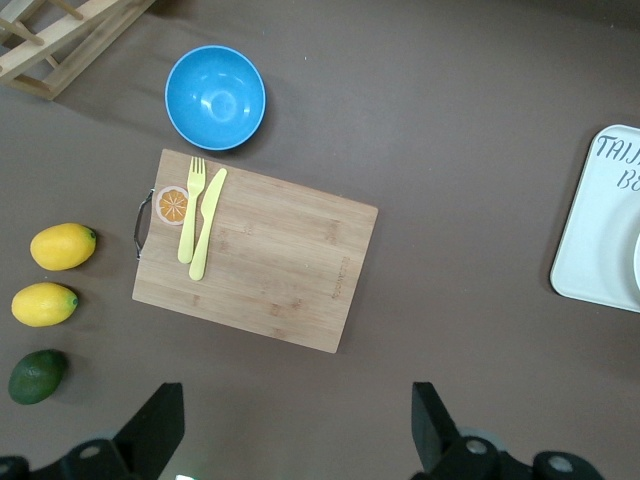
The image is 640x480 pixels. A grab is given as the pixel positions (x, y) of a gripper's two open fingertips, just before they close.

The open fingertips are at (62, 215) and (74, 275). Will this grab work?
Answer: Yes

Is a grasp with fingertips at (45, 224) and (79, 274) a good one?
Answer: Yes

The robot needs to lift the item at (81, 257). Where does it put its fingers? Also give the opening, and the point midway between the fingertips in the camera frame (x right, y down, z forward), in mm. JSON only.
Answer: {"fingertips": [[58, 217], [76, 273]], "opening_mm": 86, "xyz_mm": [-380, 2, 571]}

